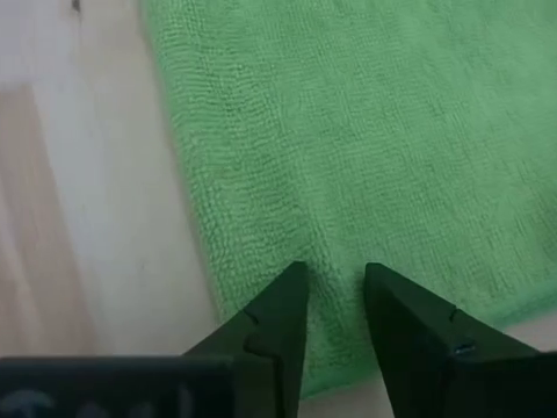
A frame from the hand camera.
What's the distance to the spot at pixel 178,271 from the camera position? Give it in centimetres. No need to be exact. about 10 cm
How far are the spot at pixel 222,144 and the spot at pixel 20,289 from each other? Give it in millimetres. about 64 mm
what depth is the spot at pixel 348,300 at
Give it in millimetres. about 102 mm
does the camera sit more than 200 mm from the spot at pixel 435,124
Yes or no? no
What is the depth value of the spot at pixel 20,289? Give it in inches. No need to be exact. about 4 in
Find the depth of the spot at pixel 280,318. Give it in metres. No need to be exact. about 0.07 m
